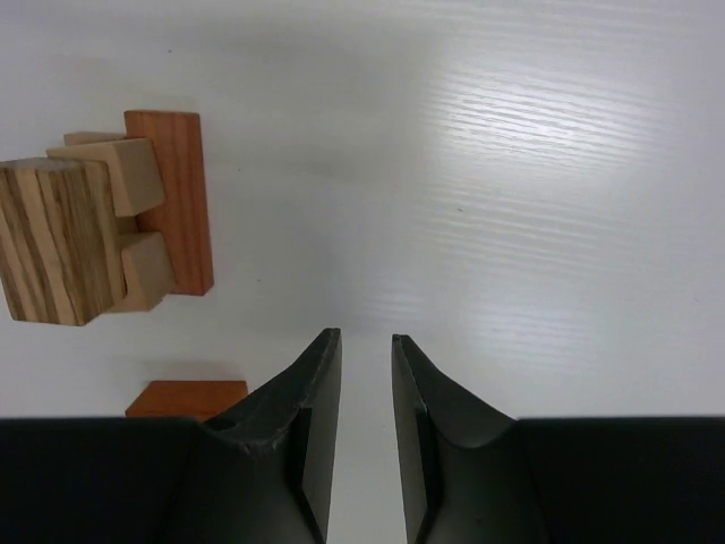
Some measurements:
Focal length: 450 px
[INFO] the spot at pixel x=126, y=269 z distance from camera: 192 mm
[INFO] the spot at pixel x=74, y=22 z-depth: 199 mm
[INFO] the reddish block at x=187, y=399 distance to camera: 250 mm
[INFO] nearest pick (the spot at pixel x=78, y=296, the spot at pixel x=351, y=236): the spot at pixel x=78, y=296
[INFO] depth of the spot at pixel x=272, y=132: 211 mm
